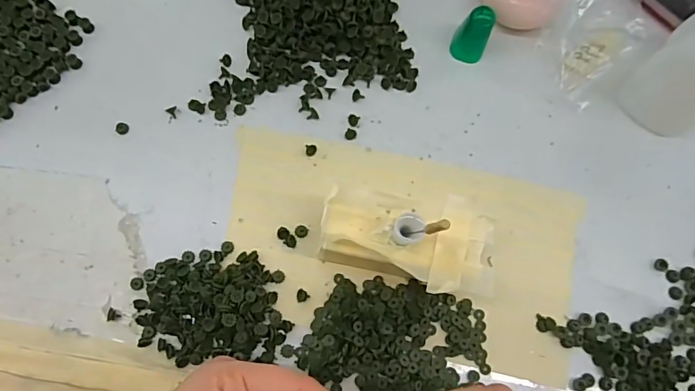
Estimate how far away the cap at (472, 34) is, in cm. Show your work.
Edge pixels: (483, 5), (460, 62)
Real span ≈ 3.6 cm
Span in pixels = sqrt((483 - 460)^2 + (62 - 5)^2) = 61 px
Focal length ≈ 470 px
Depth = focal length * real span / span in pixels = 470 * 3.6 / 61 = 27.7 cm
